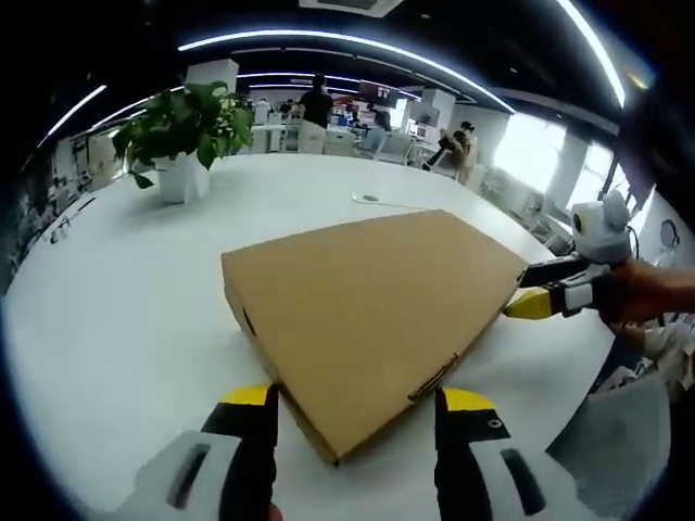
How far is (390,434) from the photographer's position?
159 mm

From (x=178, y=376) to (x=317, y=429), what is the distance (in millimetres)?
174

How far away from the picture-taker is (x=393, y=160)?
2.405 meters

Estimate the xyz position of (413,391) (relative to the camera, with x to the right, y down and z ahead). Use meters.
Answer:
(0.025, 0.049, 0.093)

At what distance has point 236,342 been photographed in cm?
19.7

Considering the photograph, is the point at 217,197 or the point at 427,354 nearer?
the point at 427,354

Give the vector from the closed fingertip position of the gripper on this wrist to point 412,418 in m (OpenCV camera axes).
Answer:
(0.050, 0.069, 0.048)

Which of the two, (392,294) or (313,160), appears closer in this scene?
(392,294)

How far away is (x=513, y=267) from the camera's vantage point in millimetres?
223

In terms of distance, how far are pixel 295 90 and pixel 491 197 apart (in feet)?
17.229

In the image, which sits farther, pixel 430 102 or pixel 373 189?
pixel 430 102

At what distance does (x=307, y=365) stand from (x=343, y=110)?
6256mm

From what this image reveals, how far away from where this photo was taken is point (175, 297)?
0.216 m

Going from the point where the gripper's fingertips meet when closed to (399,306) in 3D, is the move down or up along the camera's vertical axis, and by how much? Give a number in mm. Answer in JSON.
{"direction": "up", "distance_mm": 36}

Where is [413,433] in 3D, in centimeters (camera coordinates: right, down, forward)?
(4.7, 12.9, 16.1)

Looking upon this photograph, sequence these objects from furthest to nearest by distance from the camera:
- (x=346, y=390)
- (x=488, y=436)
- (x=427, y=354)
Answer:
(x=427, y=354) → (x=346, y=390) → (x=488, y=436)

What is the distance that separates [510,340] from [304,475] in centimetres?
29.8

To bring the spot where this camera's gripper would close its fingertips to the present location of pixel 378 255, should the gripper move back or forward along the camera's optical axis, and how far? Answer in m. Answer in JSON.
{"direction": "forward", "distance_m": 0.043}

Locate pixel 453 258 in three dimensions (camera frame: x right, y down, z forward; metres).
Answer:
(0.084, -0.021, 0.189)

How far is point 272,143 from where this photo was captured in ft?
8.531

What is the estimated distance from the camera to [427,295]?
0.144 metres

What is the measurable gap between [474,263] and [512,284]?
52 millimetres

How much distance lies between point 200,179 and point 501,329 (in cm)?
67.5

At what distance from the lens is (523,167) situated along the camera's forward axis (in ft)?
10.511

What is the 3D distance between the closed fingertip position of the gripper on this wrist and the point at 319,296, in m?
0.046

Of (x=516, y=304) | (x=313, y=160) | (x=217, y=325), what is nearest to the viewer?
(x=516, y=304)

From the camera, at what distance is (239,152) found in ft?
7.591
